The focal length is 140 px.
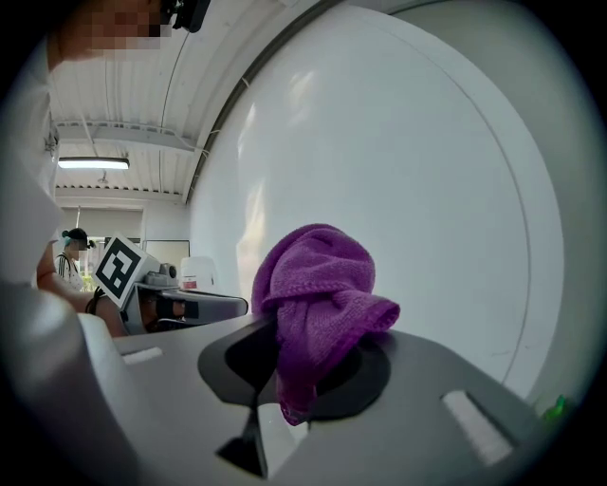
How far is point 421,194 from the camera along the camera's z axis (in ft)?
0.719

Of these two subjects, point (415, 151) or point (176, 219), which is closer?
point (415, 151)

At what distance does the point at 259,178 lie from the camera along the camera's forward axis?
1.964 ft

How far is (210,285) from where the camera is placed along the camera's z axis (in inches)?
43.15

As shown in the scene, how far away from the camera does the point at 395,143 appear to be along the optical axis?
0.794ft

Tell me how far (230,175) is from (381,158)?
94.7 centimetres

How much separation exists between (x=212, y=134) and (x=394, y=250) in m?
2.261

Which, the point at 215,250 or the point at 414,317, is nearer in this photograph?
the point at 414,317

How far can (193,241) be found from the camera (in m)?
2.238

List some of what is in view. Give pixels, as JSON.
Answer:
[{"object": "purple cloth", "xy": [318, 286]}]

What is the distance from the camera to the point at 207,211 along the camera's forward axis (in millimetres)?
1369

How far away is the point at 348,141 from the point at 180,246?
3.748m

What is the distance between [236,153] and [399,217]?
102.9 centimetres

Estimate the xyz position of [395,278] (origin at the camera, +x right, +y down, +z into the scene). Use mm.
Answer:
(184, 75, 253)

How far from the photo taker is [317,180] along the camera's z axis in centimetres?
38.5

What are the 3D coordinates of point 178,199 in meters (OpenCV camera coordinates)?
(-3.170, -1.048, 2.890)

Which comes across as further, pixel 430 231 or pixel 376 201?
pixel 376 201

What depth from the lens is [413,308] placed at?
0.225 metres
